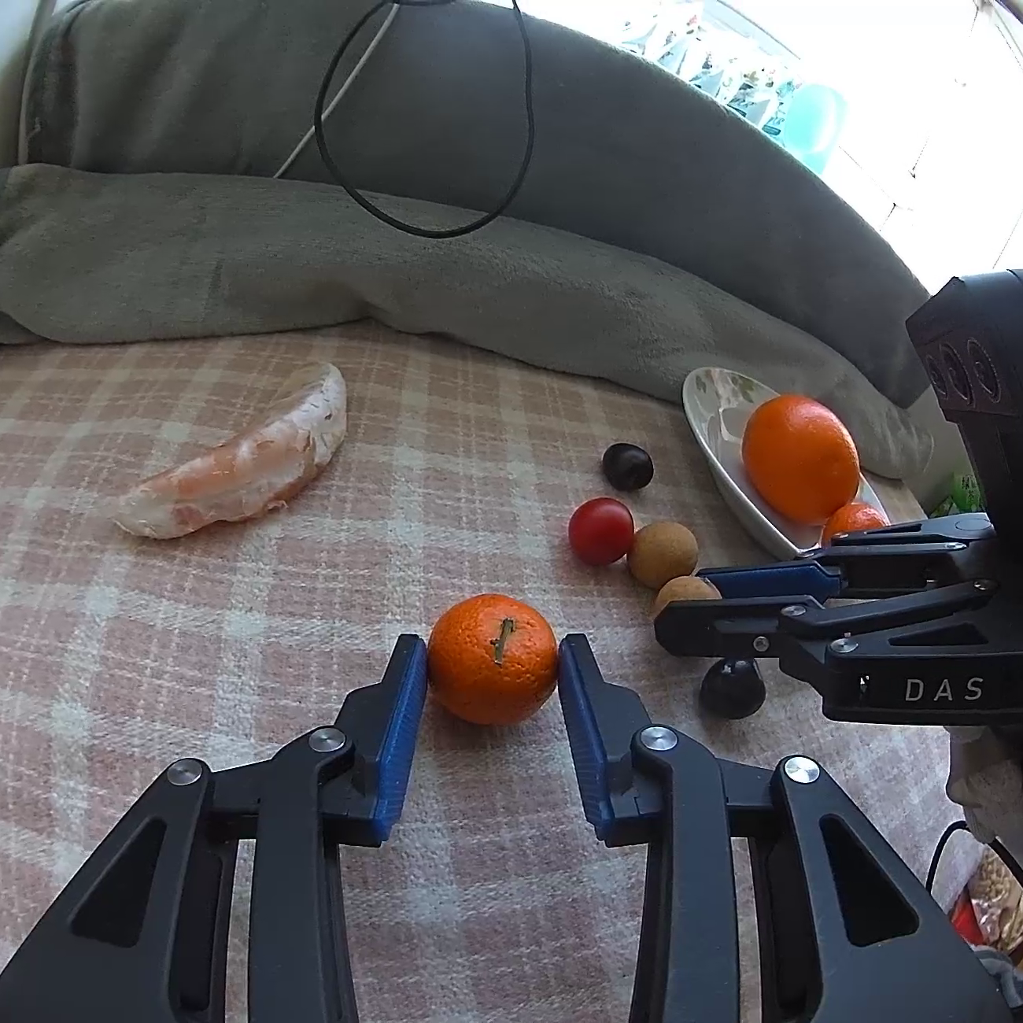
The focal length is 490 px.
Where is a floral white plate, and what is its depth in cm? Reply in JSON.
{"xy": [718, 399], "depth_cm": 27.4}
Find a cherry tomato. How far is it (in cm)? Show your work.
Pixel: (600, 527)
Edges: (601, 497), (601, 565)
Size in pixels = 565 − 497 = 68 px
Physical size ≈ 2.5 cm
Distance from the camera = focal length × physical size ÷ size in pixels = 490 × 2.5 ÷ 68 = 18.0 cm
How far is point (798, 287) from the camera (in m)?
0.288
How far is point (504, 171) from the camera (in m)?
0.219
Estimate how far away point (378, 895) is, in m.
0.091
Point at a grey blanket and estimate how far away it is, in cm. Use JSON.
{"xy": [618, 300], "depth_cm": 24.6}
